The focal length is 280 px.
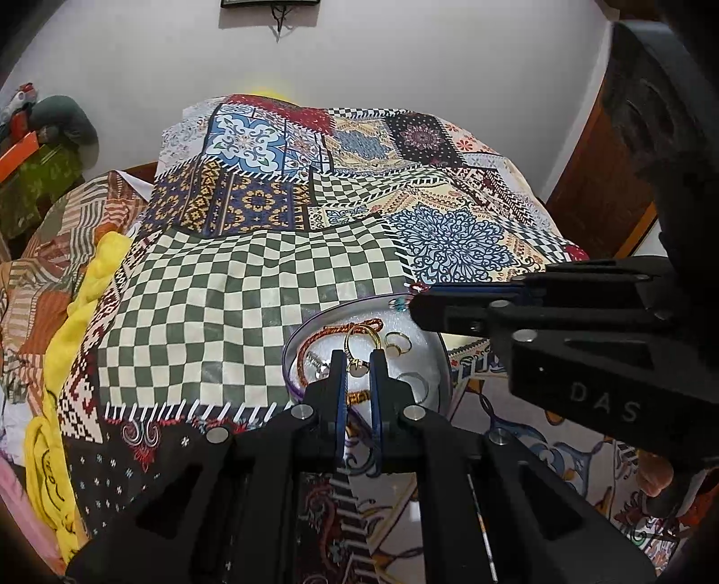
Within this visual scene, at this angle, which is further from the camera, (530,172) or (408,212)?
(530,172)

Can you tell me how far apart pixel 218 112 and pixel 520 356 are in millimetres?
508

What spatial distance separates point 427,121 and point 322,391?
72.2 cm

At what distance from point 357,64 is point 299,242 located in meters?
1.166

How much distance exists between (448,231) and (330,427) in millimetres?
252

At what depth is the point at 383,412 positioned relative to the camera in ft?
0.268

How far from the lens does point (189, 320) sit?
167mm

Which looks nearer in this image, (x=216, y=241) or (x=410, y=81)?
(x=216, y=241)

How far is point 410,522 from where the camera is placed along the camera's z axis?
4.32 inches

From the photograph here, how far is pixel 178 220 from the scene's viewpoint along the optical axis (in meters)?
0.246

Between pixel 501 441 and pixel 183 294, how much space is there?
0.693 feet

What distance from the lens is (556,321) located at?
0.222ft

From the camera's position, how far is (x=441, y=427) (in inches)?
2.78

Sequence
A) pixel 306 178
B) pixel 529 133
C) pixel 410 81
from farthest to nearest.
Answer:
pixel 529 133, pixel 410 81, pixel 306 178

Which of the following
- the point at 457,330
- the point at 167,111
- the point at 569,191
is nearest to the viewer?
the point at 457,330

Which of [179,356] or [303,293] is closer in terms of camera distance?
[179,356]

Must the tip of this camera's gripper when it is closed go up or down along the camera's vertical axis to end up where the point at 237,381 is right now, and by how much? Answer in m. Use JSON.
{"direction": "down", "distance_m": 0.025}

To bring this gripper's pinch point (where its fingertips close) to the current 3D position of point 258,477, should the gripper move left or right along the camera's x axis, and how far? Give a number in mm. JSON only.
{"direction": "left", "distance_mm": 24}

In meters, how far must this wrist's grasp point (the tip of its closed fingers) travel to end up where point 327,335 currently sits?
0.043

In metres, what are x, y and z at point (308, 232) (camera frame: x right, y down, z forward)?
(-0.056, -0.061, 0.289)

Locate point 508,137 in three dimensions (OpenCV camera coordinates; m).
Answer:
(0.932, -0.962, 1.369)

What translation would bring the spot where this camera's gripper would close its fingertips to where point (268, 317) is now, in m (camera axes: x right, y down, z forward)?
(-0.067, -0.014, 0.064)

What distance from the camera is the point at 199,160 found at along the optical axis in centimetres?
30.1

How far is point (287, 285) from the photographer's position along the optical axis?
0.208 m

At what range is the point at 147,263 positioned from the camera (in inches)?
7.58

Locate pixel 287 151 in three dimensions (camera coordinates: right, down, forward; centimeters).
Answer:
(-11.2, -21.4, 38.1)

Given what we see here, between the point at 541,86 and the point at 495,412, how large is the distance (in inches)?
75.57
